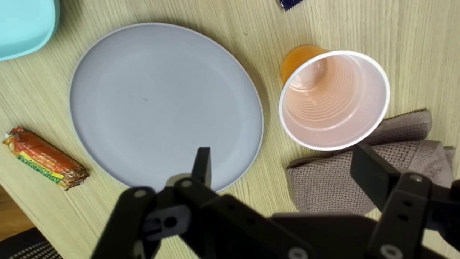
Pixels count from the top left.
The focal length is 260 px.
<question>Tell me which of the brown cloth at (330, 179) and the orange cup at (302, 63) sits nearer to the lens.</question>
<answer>The orange cup.</answer>
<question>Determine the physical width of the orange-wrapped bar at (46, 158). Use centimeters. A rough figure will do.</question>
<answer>I'd say 4 centimeters.</answer>
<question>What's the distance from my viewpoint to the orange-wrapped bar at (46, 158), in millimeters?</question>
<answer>391 millimeters.</answer>
